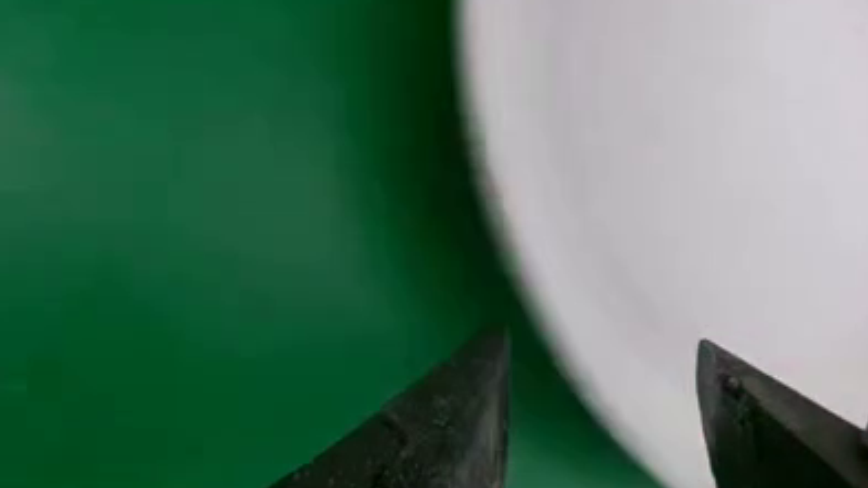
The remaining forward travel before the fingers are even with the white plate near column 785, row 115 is 10 cm.
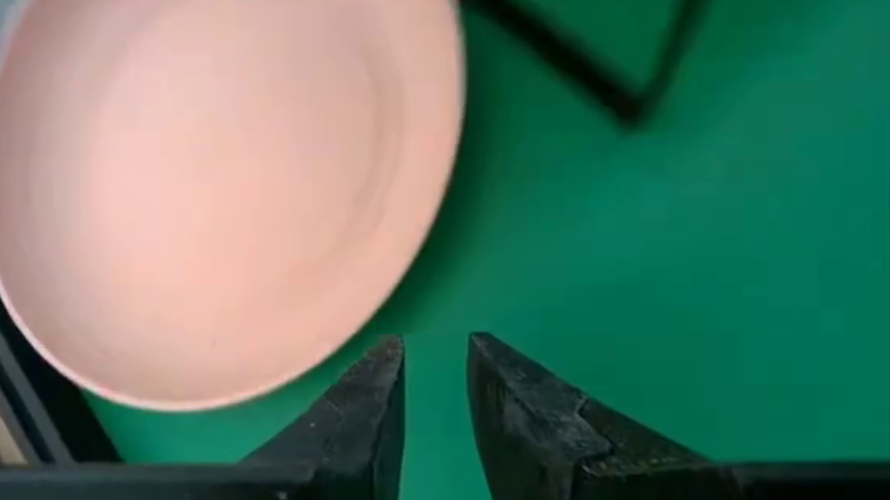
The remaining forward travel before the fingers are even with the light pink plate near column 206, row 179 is 11 cm.
